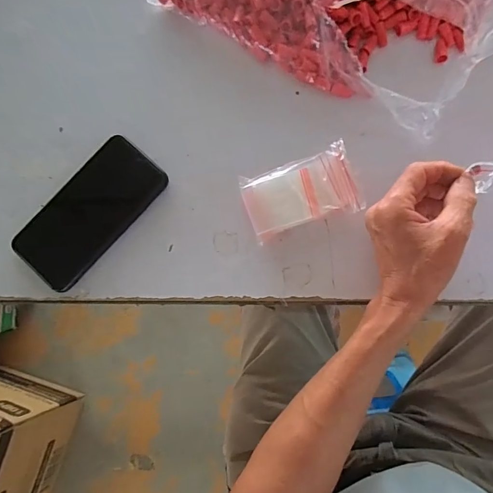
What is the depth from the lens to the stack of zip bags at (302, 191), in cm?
37.4
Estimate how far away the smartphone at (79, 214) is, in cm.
38.2
